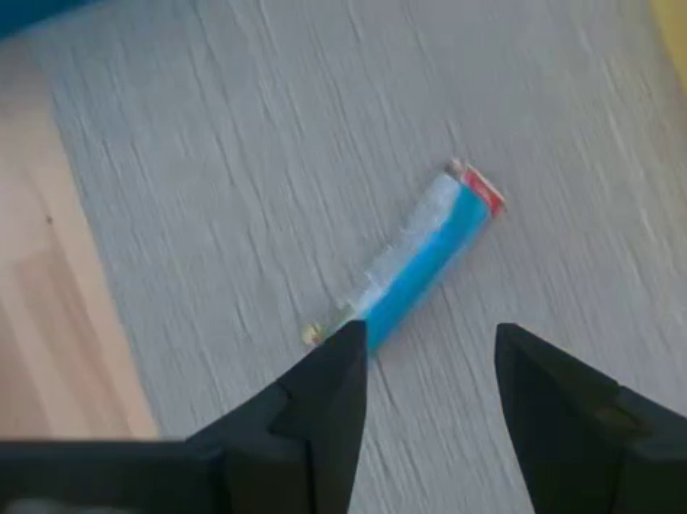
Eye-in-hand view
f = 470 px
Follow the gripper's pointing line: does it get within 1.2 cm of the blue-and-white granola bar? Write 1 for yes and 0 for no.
0
